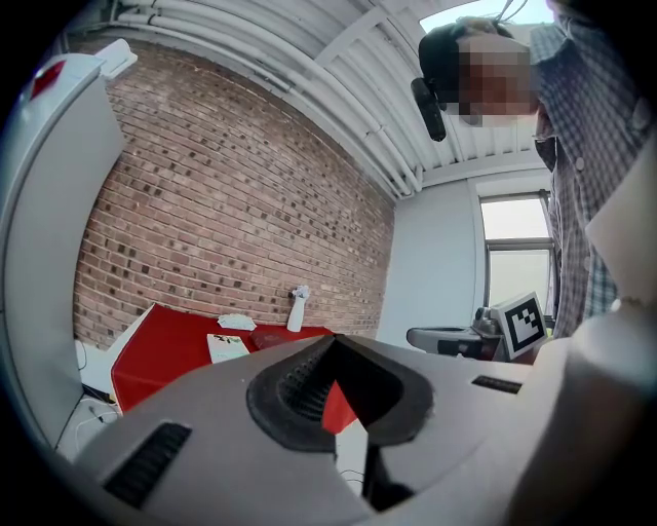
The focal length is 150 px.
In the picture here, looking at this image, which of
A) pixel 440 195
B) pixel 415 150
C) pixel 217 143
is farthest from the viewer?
pixel 440 195

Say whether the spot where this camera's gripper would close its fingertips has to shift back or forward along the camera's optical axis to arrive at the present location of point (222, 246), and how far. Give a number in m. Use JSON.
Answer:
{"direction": "forward", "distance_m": 0.686}

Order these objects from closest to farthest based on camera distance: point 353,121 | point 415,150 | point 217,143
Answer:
point 217,143
point 353,121
point 415,150

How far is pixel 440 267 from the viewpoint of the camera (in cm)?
155.8

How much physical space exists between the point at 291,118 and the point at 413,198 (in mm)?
1849

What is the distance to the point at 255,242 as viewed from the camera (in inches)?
36.47

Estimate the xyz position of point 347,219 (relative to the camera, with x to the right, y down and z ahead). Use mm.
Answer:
(159, -400, 1482)

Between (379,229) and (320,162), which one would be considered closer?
(320,162)

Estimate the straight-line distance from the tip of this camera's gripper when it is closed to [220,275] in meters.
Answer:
0.945

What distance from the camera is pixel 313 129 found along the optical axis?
47.13 inches

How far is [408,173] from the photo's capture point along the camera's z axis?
1509 mm

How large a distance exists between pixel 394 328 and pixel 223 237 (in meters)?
1.953

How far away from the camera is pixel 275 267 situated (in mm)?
1020

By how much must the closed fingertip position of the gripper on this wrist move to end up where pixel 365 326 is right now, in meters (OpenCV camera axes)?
(0.393, 0.711, 1.576)

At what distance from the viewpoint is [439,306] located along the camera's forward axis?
1455 mm

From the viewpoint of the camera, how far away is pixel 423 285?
5.431 ft

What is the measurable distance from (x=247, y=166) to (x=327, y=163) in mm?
744

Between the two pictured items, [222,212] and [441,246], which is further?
[441,246]

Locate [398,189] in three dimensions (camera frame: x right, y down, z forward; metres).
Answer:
(0.905, -0.947, 1.877)

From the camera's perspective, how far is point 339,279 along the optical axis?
1411 mm

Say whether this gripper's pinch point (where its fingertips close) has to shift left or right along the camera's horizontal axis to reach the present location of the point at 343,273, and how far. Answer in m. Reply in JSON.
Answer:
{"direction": "right", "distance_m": 0.106}

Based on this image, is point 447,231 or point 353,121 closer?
point 353,121

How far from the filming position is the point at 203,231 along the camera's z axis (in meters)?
0.725

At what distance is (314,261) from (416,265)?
51.30 inches

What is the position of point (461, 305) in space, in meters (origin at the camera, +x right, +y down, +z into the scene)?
(1.350, 0.473, 1.296)

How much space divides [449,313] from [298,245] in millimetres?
1656

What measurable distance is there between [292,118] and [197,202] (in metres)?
1.058
